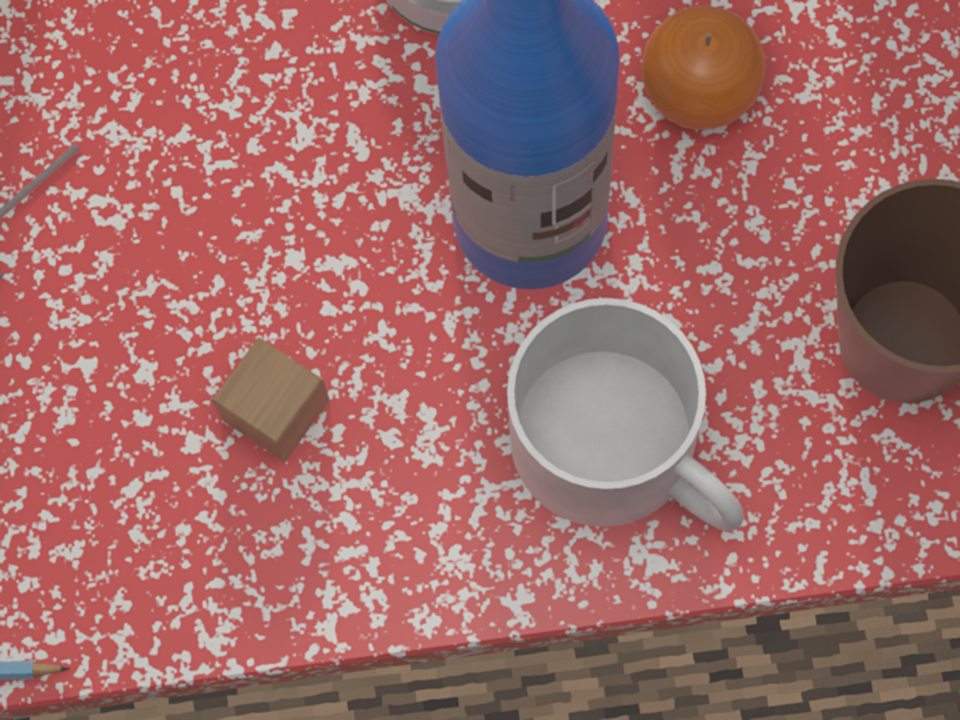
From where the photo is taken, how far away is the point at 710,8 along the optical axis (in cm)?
108.0

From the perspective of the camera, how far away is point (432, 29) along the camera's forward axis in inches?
44.20

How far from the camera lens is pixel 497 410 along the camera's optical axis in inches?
42.28

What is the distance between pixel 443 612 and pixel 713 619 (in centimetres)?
12.8

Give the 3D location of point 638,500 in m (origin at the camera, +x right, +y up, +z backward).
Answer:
(0.072, -0.064, -1.015)

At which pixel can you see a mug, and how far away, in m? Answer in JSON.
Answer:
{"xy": [612, 417], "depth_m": 1.067}

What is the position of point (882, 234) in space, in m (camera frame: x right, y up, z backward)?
(0.185, 0.058, -1.030)

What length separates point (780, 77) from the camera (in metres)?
1.12

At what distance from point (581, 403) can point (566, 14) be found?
0.821 feet

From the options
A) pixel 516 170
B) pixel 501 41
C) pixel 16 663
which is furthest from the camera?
pixel 16 663

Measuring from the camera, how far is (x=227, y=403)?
3.411 ft

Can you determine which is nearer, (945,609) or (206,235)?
(206,235)

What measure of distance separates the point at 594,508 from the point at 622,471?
0.142ft

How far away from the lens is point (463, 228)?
3.466 ft

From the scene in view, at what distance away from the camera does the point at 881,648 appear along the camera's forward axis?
1.77m

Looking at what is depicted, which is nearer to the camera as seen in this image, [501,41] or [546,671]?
[501,41]

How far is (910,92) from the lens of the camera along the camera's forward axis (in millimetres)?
1115

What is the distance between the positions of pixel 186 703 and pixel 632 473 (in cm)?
80.4
